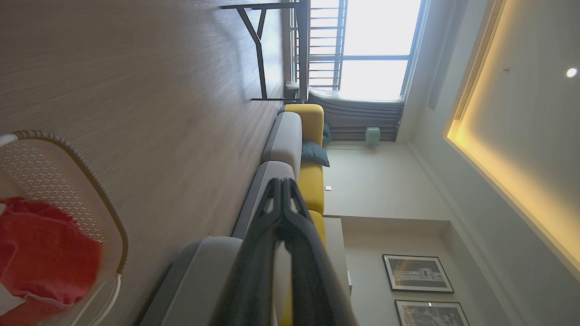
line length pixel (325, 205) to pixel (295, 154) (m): 0.9
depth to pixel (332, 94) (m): 3.7
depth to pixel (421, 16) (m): 3.0
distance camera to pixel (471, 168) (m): 2.5
